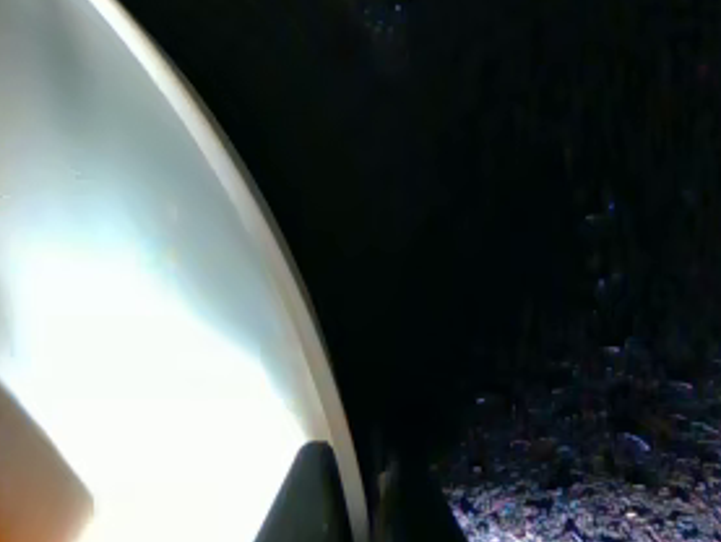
> Distance between the point at 74,389 and the point at 394,441 please
(Unit: millimetres)
They're about 40 millimetres apart.
> Distance between the point at 503,402 and the point at 462,420 please
(Unit: millimetres)
They're about 6 millimetres apart.
> Distance between the point at 641,384 and the point at 14,379 please
(Unit: millimetres)
They're about 75 millimetres apart.
> In this picture, how far from the camera is the point at 462,420 (millimetres)?
I'd estimate 101 millimetres.
> Give the depth of the point at 503,402 relative to the camera. (Unit: millimetres)
That's 99 millimetres.
> Work out how far the point at 641,384 is from the camera's viewpoint. (Unit: millimetres)
It's roughly 94 millimetres from the lens.
> Tell me the distance between the camera and the point at 123,303. (Unit: millimetres)
Roughly 100 millimetres.
> Work out how far the point at 74,389 is from the camera's viewpoint. (Unit: millimetres)
About 105 millimetres.
